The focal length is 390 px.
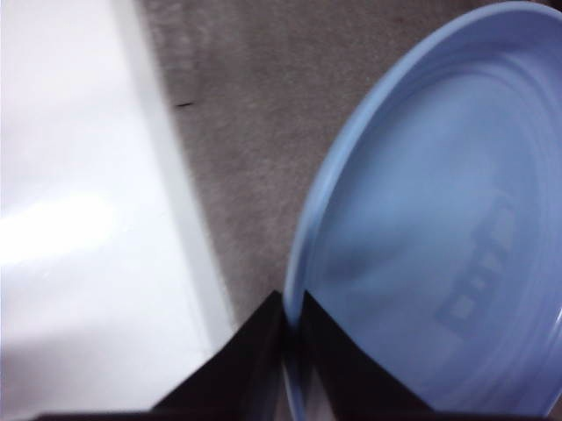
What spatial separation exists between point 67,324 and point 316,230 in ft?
0.51

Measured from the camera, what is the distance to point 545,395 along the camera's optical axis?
0.19 metres

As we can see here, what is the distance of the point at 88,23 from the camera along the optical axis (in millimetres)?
208

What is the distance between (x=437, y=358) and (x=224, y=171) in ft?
0.44

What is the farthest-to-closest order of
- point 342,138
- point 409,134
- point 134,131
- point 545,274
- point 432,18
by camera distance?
1. point 432,18
2. point 134,131
3. point 545,274
4. point 409,134
5. point 342,138

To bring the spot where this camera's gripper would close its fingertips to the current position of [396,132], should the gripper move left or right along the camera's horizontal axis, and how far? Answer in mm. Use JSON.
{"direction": "right", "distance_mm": 36}

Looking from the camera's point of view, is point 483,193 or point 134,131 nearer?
point 483,193

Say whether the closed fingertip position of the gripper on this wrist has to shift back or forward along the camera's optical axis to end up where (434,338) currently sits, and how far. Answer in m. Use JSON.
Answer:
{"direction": "forward", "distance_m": 0.036}

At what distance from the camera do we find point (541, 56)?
0.464ft

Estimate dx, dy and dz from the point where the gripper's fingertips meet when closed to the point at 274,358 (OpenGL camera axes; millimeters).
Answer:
(-4, -7, 27)

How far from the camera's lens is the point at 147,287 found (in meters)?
0.20

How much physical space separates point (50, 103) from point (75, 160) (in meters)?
0.03

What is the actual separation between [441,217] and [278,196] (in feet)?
0.29

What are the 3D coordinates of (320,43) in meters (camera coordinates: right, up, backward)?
(0.019, 0.096, -0.230)

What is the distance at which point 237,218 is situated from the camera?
0.683 ft

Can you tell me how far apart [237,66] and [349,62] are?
2.58 inches

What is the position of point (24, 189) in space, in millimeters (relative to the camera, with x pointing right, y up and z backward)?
(-129, 10, -194)

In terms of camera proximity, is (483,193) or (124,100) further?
(124,100)

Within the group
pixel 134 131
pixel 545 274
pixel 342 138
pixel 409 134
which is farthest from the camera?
pixel 134 131

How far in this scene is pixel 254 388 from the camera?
3.01 inches

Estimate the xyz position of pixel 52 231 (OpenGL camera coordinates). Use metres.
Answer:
(-0.115, -0.011, -0.194)

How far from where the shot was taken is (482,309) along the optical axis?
16.8cm

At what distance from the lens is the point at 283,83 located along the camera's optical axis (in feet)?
0.73

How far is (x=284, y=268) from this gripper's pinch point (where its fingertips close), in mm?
85

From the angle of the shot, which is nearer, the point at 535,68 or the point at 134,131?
the point at 535,68

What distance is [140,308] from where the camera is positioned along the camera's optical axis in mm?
197
